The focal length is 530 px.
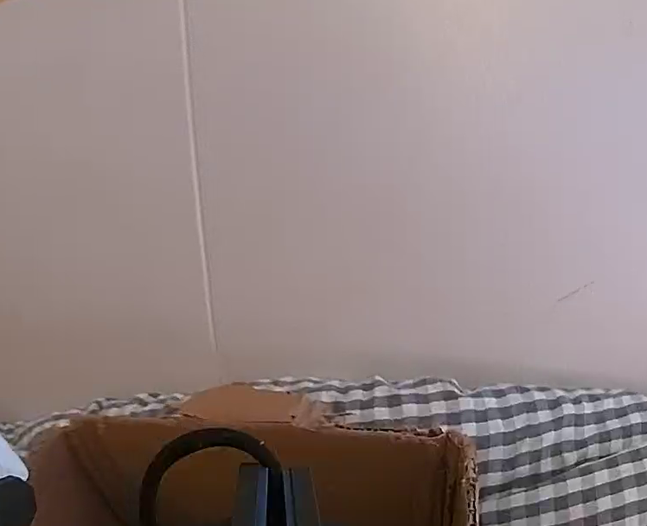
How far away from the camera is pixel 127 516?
36.5 centimetres

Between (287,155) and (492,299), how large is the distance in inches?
7.53

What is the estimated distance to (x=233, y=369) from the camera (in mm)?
448

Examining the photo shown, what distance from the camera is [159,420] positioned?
0.995ft

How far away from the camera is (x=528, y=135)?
0.369m

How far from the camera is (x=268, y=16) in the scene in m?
0.382

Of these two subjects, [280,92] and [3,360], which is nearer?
[280,92]

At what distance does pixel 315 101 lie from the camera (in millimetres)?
391

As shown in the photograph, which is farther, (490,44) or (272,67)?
(272,67)

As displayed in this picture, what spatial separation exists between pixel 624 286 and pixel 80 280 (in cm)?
46.9

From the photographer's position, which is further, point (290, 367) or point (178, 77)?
point (290, 367)

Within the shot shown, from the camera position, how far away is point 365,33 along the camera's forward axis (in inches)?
14.70

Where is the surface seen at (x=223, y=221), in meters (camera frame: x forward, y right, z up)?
(0.423, -0.079, 0.034)

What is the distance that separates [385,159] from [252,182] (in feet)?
0.342

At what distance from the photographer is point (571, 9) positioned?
34.1 cm

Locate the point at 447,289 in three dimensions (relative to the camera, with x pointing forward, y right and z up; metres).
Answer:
(0.403, 0.096, -0.019)

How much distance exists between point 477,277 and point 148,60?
31.5 centimetres

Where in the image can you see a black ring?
(178,463)
